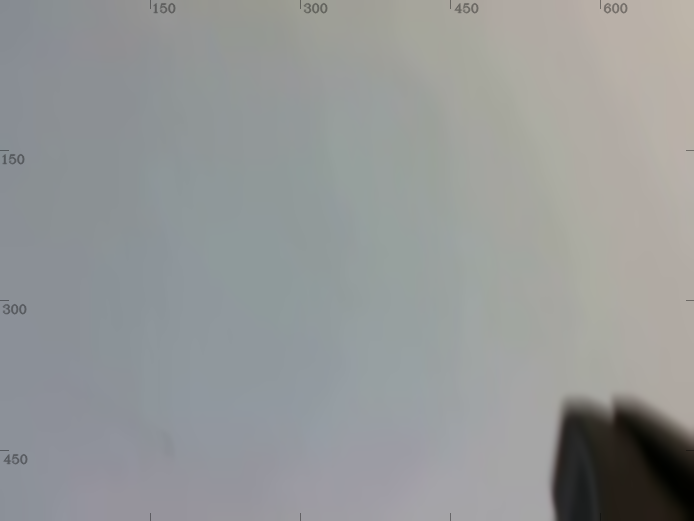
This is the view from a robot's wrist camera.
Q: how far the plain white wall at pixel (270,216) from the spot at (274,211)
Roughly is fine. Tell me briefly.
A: About 6 mm, straight-line.
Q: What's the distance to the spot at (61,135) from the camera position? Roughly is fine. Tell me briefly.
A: Somewhere near 584 mm.
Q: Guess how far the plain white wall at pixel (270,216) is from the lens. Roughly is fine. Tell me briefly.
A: About 595 mm from the camera.
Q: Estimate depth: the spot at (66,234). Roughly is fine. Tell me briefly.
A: It's about 592 mm away.
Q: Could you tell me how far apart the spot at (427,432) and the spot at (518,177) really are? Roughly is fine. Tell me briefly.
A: I'd say 248 mm.
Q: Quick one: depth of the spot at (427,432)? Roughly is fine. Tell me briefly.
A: Estimated at 616 mm.
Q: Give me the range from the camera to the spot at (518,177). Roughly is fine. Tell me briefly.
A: 598 mm or so.
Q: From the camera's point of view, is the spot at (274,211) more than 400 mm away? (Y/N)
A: Y
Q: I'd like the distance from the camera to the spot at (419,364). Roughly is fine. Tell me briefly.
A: Approximately 610 mm.
